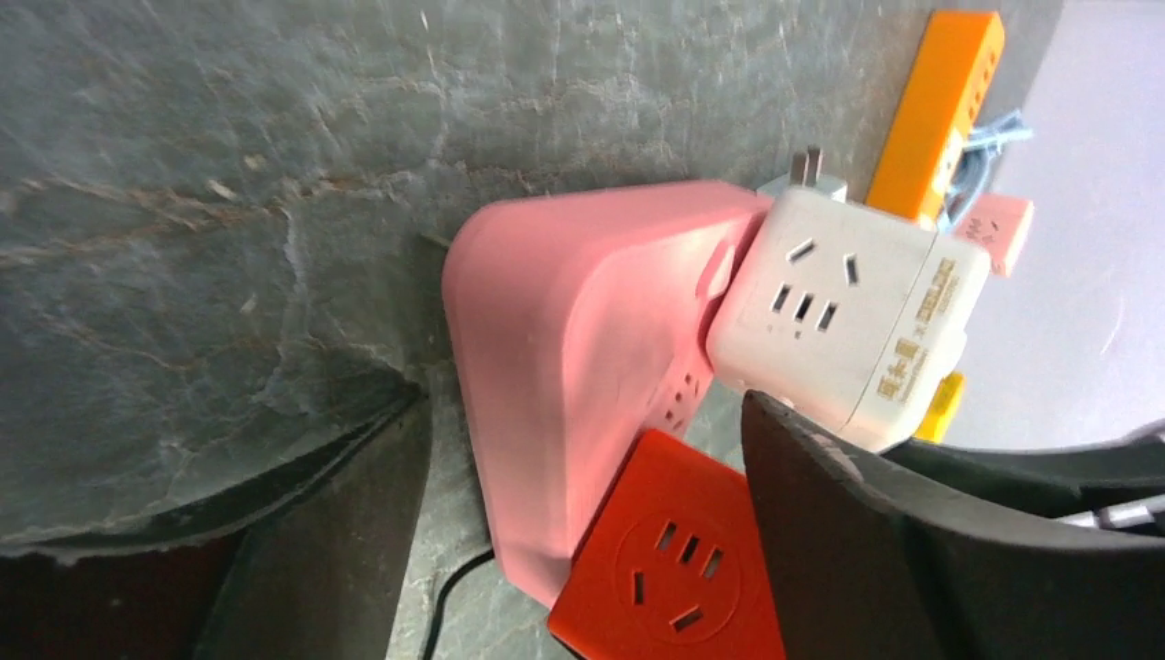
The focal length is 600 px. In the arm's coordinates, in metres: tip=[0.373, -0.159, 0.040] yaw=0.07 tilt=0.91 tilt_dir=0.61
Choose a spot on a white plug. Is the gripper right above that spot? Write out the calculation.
White plug: at (835, 333)
Spot straight below the gripper: (584, 405)
Error right in the picture ≈ 0.051 m
Error up in the picture ≈ 0.014 m
Picture right, in the arm's axes = (cos(yaw), sin(yaw)) = (cos(0.07), sin(0.07)) = (0.998, 0.070)
Picture up, in the arm's axes = (-sin(yaw), cos(yaw)) = (-0.070, 0.998)
Move = error right × picture right + error up × picture up = 0.051 × (0.998, 0.070) + 0.014 × (-0.070, 0.998) = (0.050, 0.018) m
Target = tip + move = (0.373, -0.159) + (0.050, 0.018) = (0.423, -0.141) m
Length of the move = √(0.050² + 0.018²) = 0.053 m
Lined up (within 0.02 m)? 0.053 ≥ 0.02, so no
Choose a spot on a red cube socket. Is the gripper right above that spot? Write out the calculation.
Red cube socket: at (665, 597)
Spot straight below the gripper: (584, 405)
Error right in the picture ≈ -0.007 m (measured in the arm's xy plane; from this camera angle, the point appears right of the landing spot)
Error up in the picture ≈ -0.038 m
Picture right, in the arm's axes = (cos(yaw), sin(yaw)) = (cos(0.07), sin(0.07)) = (0.998, 0.070)
Picture up, in the arm's axes = (-sin(yaw), cos(yaw)) = (-0.070, 0.998)
Move = error right × picture right + error up × picture up = -0.007 × (0.998, 0.070) + (-0.038) × (-0.070, 0.998) = (-0.004, -0.038) m
Target = tip + move = (0.373, -0.159) + (-0.004, -0.038) = (0.369, -0.197) m
Length of the move = √((-0.004)² + (-0.038)²) = 0.038 m
Lined up (within 0.02 m)? 0.038 ≥ 0.02, so no
